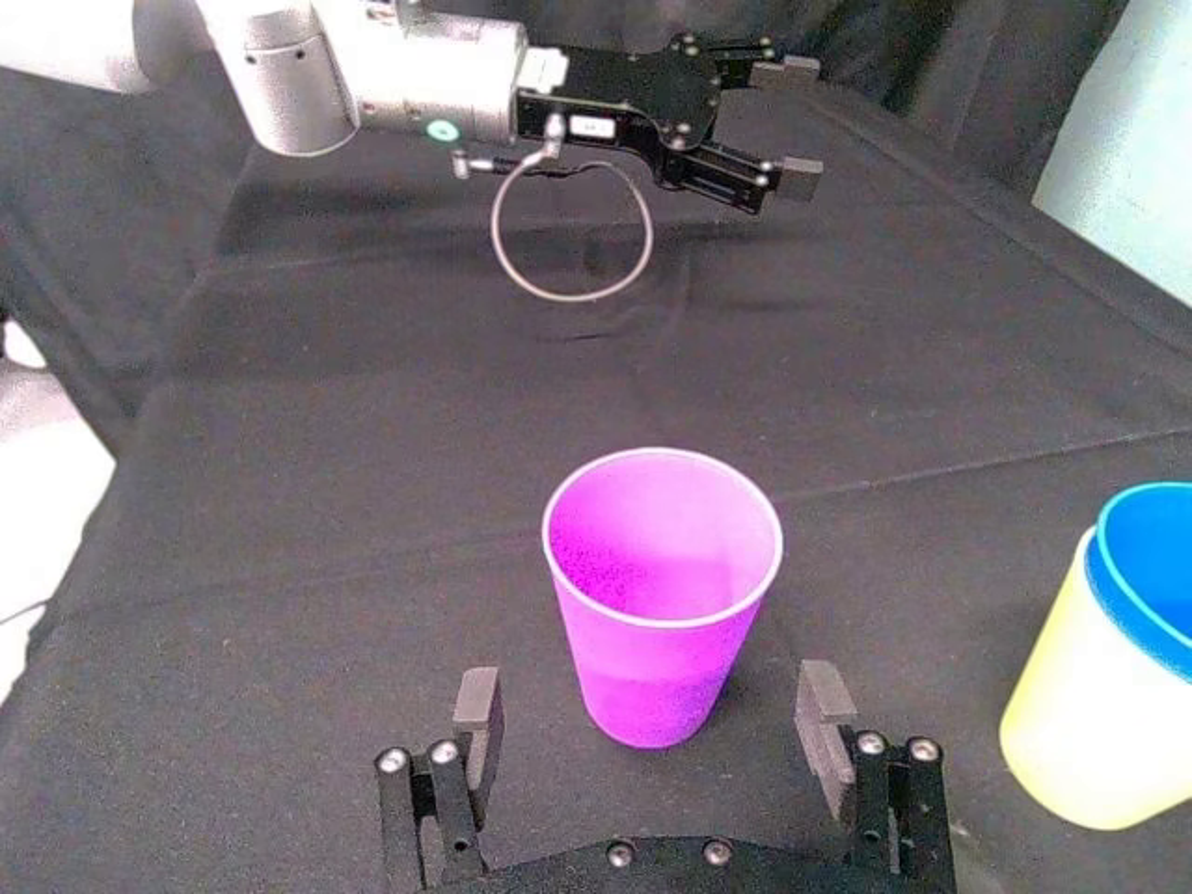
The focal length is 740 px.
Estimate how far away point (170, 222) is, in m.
0.849
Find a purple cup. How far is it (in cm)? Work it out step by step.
Location: (660, 539)
Endpoints: (639, 449), (708, 714)
Size in the image = sqrt((708 - 639)^2 + (714 - 449)^2) = 274 px
Actual size: about 8.6 cm
Distance = focal length * actual size / size in the image = 740 * 8.6 / 274 = 23.2 cm
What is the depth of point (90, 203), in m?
0.819
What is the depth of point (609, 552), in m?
0.239
